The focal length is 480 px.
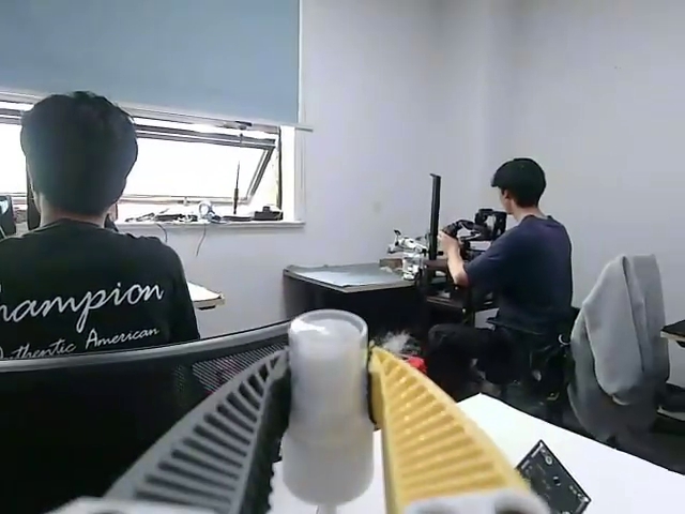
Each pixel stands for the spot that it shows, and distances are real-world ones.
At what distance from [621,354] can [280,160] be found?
1.816m

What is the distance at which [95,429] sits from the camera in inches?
22.68

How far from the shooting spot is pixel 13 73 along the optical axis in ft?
6.009

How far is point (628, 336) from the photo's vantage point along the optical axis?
158.2 centimetres

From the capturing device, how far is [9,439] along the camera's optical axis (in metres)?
0.542

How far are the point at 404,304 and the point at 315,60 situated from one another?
1.378m

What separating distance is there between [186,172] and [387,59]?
53.28 inches

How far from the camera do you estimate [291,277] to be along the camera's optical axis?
2496 millimetres

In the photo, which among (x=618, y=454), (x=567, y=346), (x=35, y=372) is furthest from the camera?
(x=567, y=346)

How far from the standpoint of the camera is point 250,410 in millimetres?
98

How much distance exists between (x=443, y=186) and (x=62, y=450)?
2.848m

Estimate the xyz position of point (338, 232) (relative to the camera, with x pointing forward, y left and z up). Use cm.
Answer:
(269.4, 2.8, 13.8)

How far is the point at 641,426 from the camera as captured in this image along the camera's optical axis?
1.781m

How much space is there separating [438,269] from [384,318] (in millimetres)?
435

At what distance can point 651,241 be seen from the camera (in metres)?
2.383

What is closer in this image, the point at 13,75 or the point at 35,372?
the point at 35,372

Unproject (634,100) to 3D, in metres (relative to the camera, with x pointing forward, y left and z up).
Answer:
(2.404, -1.443, 0.782)

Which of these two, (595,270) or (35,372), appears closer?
(35,372)

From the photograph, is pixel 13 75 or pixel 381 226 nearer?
pixel 13 75

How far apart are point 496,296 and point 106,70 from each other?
6.241 ft

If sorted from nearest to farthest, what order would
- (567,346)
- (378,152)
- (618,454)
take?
(618,454) → (567,346) → (378,152)

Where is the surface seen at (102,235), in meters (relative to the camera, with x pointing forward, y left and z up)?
(0.889, 0.443, 0.041)

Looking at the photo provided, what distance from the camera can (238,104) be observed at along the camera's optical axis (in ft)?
7.678
